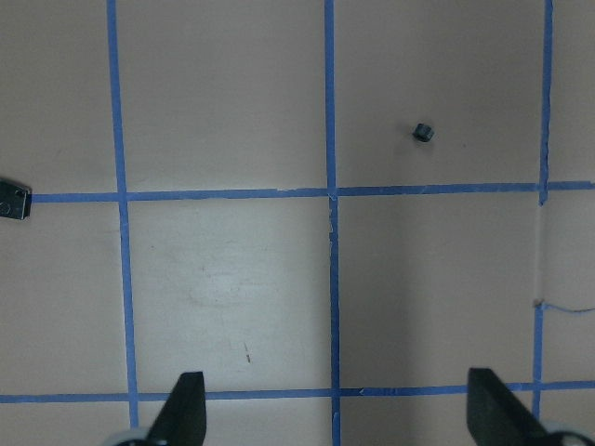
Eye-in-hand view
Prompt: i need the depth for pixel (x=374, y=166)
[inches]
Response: 19.5 in or so.

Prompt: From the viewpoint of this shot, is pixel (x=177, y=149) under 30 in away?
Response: Yes.

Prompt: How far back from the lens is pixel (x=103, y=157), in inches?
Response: The depth is 19.2 in.

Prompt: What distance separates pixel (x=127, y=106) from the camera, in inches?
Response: The depth is 19.0 in.

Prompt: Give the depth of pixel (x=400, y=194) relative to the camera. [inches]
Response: Around 19.6 in.

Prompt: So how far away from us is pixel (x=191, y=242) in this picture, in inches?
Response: Around 19.8 in.

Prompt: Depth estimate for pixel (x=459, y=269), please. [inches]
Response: About 20.0 in from the camera.

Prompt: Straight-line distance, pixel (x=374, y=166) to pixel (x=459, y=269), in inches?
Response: Around 6.2 in, point to point.

